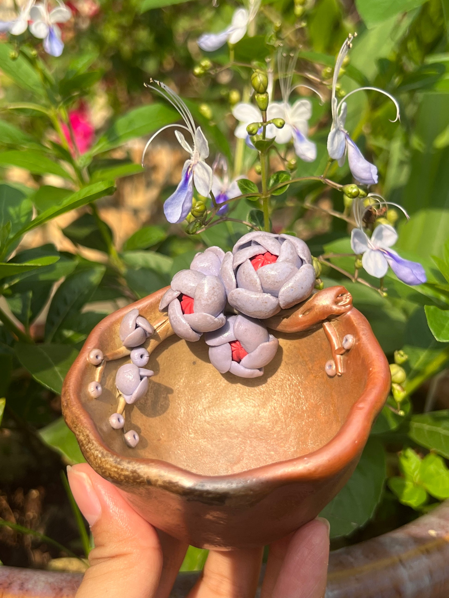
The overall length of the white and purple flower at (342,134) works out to 41 mm.
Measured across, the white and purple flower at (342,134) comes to 20 mm.
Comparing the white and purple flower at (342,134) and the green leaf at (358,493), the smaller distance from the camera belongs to the white and purple flower.
